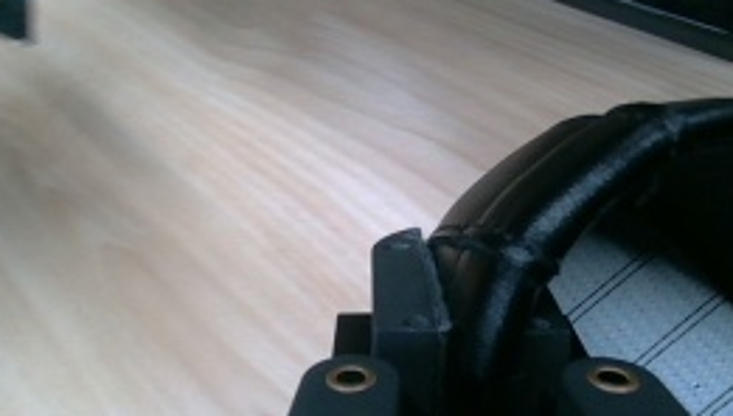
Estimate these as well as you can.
How long would a straight line from the surface at (57, 46) to the surface at (697, 335) be?
[1] 37.4 cm
[2] 22.9 cm
[3] 8.6 cm
[4] 14.0 cm
-> [1] 37.4 cm
Find the depth of the black shoe near (700, 262).
[1] 7.6 cm
[2] 15.3 cm
-> [2] 15.3 cm
Can you tell how far the surface at (37, 82) is from the camera?
[1] 174.5 cm
[2] 37.3 cm
[3] 80.6 cm
[4] 17.2 cm
-> [2] 37.3 cm
what is the distance from camera to the surface at (57, 46) minus the distance to the surface at (203, 63)
[1] 4.1 cm
[2] 5.9 cm
[3] 8.4 cm
[4] 2.9 cm
-> [2] 5.9 cm
How far does the camera sit from the surface at (344, 271)?
[1] 24.1 cm
[2] 11.8 cm
[3] 100.1 cm
[4] 49.2 cm
-> [1] 24.1 cm
From this vantage point, how far off is the surface at (63, 105)?
[1] 35.5 cm
[2] 17.4 cm
-> [1] 35.5 cm
